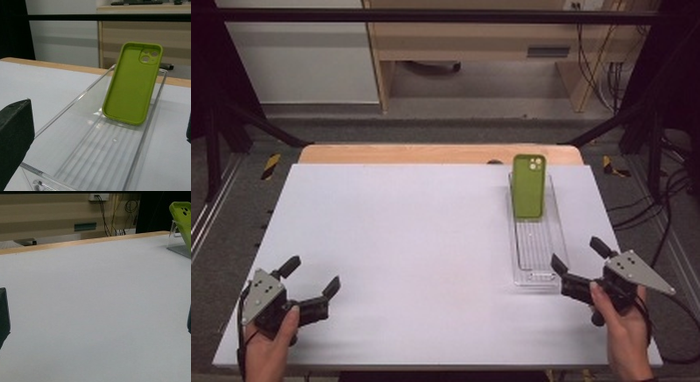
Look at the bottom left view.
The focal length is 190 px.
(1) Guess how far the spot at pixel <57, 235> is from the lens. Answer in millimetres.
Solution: 1561 millimetres
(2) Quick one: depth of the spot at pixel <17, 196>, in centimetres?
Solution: 126.6 centimetres
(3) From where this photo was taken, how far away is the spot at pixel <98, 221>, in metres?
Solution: 1.691 metres
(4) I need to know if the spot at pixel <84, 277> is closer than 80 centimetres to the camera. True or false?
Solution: true
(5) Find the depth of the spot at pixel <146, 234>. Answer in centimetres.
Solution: 69.2 centimetres
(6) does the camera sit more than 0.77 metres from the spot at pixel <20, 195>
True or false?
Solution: true
